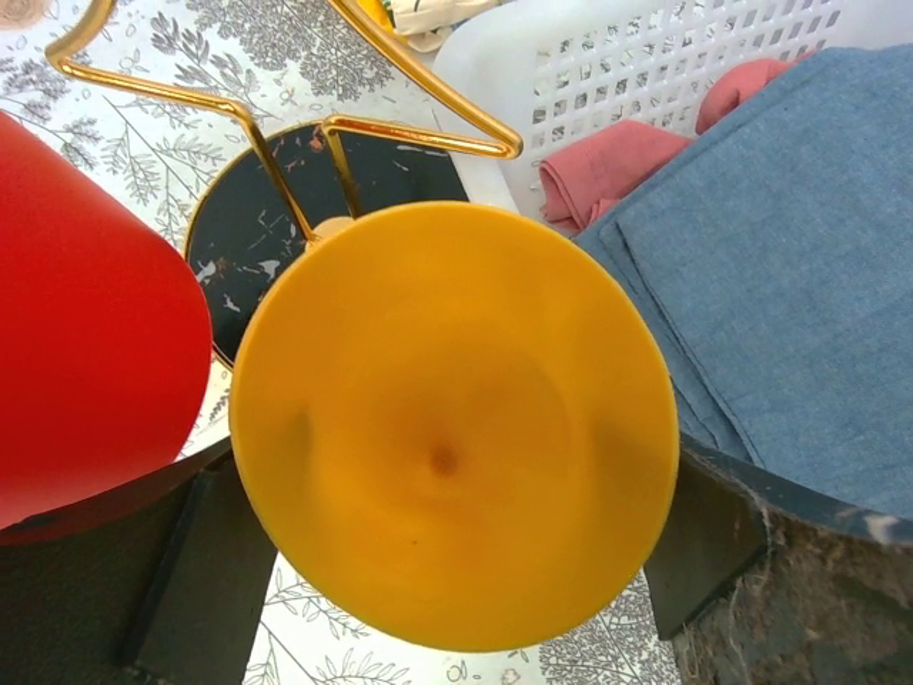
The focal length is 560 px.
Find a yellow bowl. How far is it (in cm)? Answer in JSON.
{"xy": [454, 431], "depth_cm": 12.7}
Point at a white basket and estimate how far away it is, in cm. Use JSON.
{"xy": [559, 67], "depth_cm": 22.7}
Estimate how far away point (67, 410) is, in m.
0.084
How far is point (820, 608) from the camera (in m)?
0.063
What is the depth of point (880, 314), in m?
0.211
